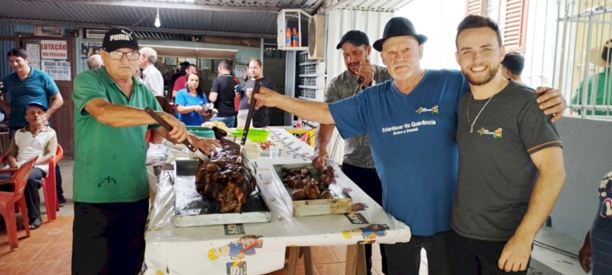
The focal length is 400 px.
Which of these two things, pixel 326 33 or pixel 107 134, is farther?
pixel 326 33

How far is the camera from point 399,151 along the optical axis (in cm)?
220

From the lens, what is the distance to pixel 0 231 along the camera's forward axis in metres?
4.80

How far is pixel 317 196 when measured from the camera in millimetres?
2156

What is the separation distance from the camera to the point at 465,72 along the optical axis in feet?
6.55

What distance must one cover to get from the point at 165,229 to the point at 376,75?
7.52 ft

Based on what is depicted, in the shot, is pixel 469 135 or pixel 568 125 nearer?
pixel 469 135

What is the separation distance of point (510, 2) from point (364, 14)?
2298 millimetres

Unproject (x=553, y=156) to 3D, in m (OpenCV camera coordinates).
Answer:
(1.06, 0.08, 1.73)

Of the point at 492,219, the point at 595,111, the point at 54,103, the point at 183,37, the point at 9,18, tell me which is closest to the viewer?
the point at 492,219

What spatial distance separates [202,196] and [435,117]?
1339mm

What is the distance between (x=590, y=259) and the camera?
227 cm

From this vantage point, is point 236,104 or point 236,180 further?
point 236,104

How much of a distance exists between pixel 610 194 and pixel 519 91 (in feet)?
2.54

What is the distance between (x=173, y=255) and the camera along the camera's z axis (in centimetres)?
178

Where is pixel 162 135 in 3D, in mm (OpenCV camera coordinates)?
(-1071, -16, 3000)

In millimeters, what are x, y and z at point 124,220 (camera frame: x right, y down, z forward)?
(-1168, 535, 2584)

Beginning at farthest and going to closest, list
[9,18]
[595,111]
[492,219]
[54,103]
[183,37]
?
[183,37], [9,18], [54,103], [595,111], [492,219]

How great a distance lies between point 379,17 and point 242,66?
5.36m

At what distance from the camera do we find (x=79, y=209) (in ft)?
8.04

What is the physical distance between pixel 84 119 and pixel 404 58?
76.0 inches

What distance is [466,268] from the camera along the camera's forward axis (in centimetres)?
206

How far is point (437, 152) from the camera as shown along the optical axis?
214 centimetres
